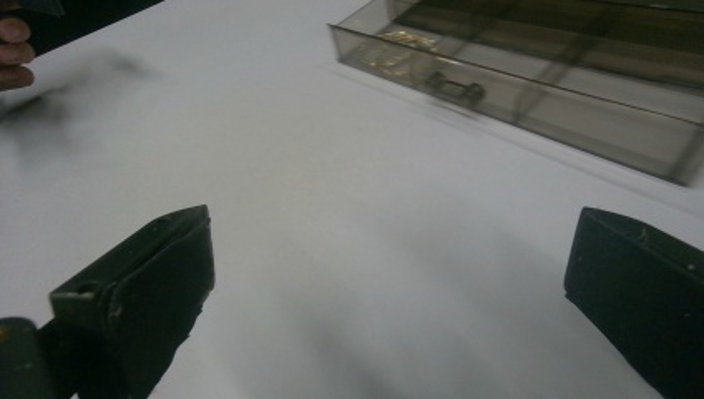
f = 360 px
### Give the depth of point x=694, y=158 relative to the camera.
approximately 144 millimetres

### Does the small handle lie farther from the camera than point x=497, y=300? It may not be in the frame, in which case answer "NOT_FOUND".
yep

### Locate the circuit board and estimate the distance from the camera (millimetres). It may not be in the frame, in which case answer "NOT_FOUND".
NOT_FOUND

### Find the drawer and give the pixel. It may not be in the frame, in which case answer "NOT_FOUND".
x=532, y=90

